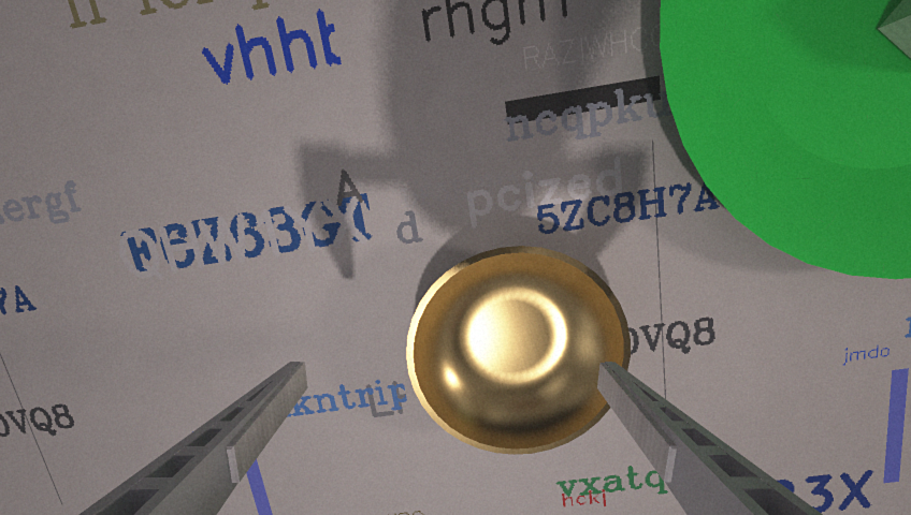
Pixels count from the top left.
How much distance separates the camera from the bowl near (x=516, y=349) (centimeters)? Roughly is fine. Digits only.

17

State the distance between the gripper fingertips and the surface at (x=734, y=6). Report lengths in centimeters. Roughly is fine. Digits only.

19

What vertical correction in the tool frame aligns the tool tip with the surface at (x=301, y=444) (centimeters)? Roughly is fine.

down: 8

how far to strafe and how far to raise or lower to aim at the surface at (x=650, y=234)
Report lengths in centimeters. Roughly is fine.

right: 10 and up: 4

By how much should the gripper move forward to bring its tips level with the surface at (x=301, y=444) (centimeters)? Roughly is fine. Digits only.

6

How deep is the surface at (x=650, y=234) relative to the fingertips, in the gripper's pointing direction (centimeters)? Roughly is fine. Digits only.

6

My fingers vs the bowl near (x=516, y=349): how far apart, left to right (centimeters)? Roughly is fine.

right: 3

